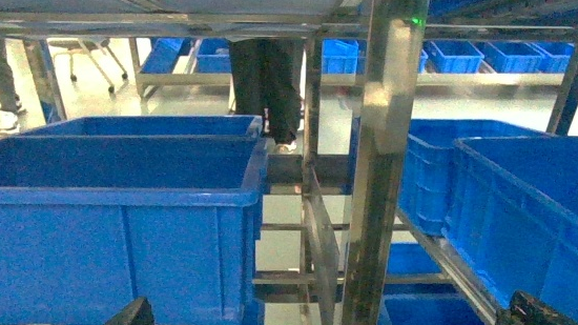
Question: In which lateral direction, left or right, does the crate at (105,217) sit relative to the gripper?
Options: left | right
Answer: left

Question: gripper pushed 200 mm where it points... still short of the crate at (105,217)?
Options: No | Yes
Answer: Yes

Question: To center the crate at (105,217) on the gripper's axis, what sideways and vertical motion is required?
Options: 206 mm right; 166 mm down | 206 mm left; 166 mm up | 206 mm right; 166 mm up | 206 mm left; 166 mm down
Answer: 206 mm left; 166 mm down

